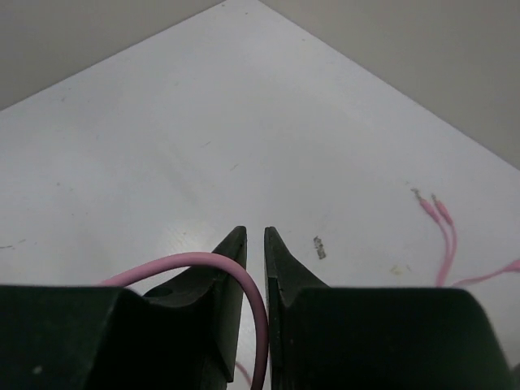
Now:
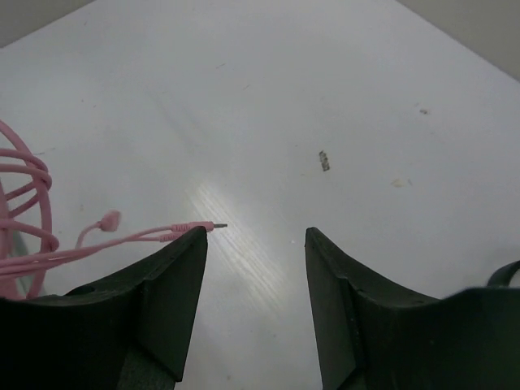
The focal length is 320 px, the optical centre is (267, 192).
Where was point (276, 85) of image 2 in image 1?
[265, 165]
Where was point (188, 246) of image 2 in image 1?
on the gripper
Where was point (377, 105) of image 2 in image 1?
[368, 184]
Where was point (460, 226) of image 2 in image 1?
hidden
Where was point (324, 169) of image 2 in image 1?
[320, 257]
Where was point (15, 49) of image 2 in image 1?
out of view
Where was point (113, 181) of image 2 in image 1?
[91, 278]
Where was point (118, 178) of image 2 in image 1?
[96, 274]
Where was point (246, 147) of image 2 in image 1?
hidden
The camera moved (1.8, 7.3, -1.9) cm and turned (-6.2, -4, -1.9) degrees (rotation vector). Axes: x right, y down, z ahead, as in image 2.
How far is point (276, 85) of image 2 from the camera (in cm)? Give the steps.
Match in image 1: (265, 165)
Lens distortion: small
Without the rotation = (265, 165) rotated by (6.2, 4, 1.9) degrees = (289, 130)
Disparity in y = 130 - 85 = 45 px
Pixels from centre = 130 - 192 = -62 px
Depth = (focal length × move down - pixels from centre × move ahead) / disparity = (320 × 7.3 - (-62) × (-1.9)) / 45 = (2336 - 117.8) / 45 = 2218.2 / 45 = 49.3 cm
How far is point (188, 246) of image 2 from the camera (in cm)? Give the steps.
Match in image 1: it moves with the camera, so can't triangulate
Depth ≈ 11.6 cm
